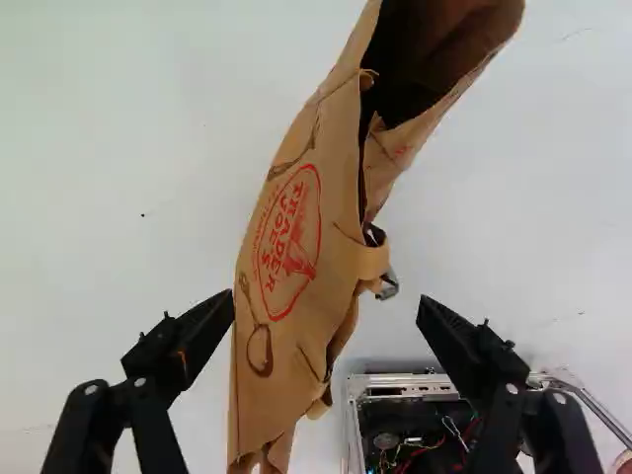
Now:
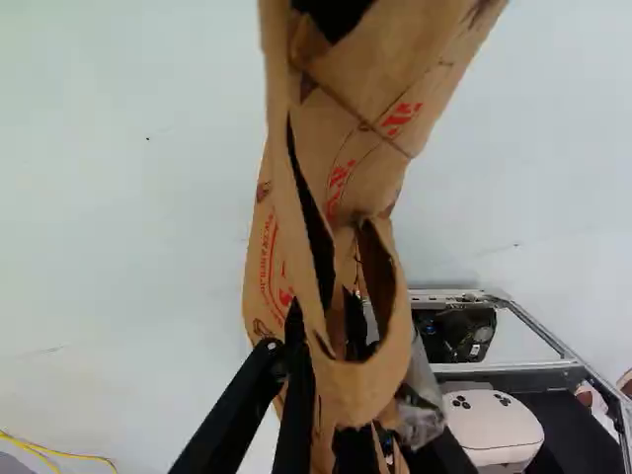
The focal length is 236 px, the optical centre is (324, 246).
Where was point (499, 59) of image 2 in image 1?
[573, 108]
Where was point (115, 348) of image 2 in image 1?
hidden
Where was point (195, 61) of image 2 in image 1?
[196, 126]
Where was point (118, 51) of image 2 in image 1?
[101, 117]
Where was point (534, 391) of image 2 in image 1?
out of view
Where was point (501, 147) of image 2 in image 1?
[570, 208]
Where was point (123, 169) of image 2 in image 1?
[115, 248]
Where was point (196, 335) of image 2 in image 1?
[203, 416]
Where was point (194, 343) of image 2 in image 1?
[201, 424]
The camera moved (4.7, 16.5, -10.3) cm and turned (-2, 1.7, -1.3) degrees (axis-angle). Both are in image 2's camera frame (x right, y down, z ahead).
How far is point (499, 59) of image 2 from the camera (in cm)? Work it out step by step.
Same point in image 1: (573, 108)
Lens distortion: too large to triangulate
Depth ≈ 50.7 cm
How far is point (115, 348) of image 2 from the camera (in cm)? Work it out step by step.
Same point in image 1: hidden, so can't triangulate
Depth ≈ 79.3 cm
